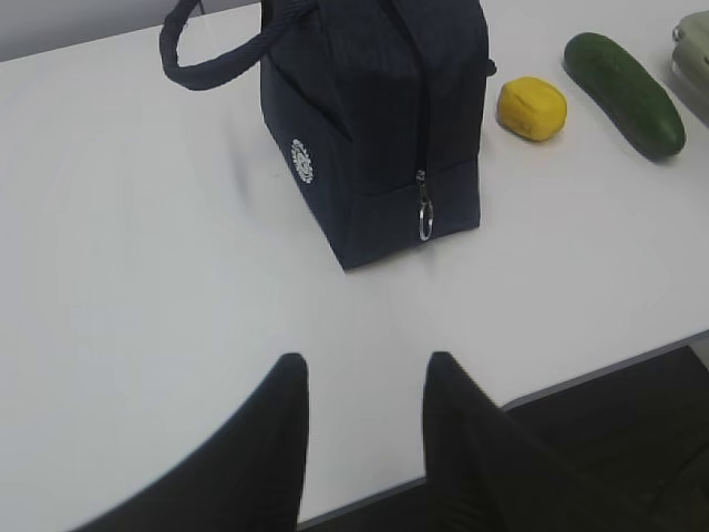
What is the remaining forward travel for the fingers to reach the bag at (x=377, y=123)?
25.9 centimeters.
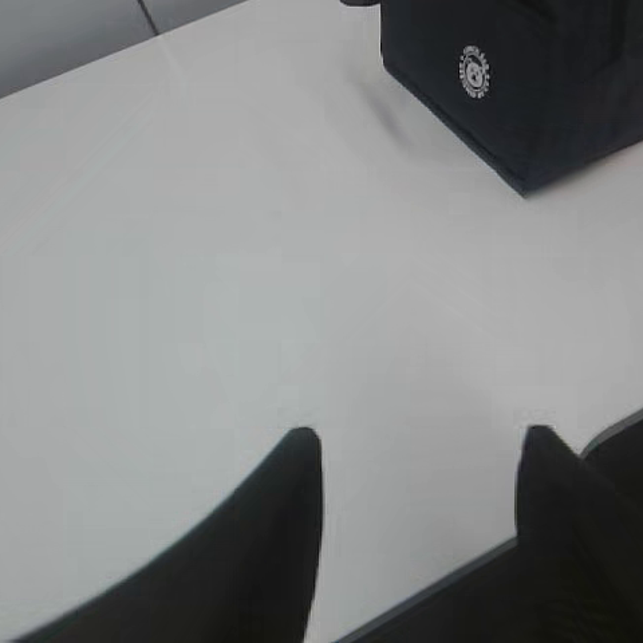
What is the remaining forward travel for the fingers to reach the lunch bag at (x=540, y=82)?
32.4 centimeters.
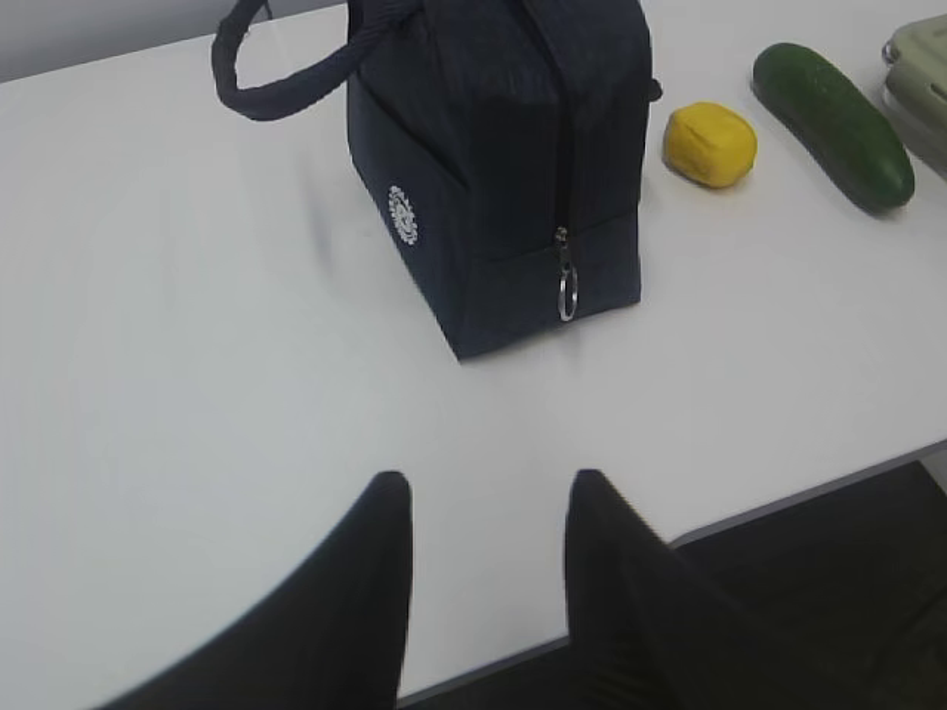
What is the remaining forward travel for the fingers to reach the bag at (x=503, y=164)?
25.8 centimeters.
